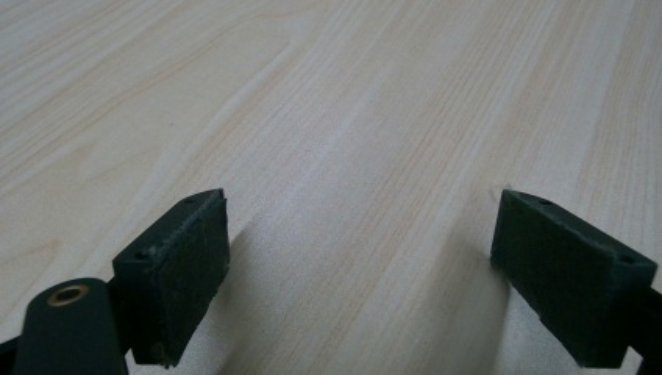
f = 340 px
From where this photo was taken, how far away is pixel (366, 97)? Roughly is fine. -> It's 13 cm away.
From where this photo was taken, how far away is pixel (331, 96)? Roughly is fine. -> It's 13 cm away.
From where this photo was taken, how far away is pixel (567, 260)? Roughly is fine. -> It's 7 cm away.
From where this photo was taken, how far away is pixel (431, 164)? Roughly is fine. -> It's 12 cm away.
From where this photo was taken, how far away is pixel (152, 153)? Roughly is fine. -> It's 12 cm away.
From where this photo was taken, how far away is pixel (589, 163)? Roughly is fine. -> It's 12 cm away.
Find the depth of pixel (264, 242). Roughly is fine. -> 11 cm from the camera.
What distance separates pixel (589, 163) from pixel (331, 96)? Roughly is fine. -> I'd say 10 cm.
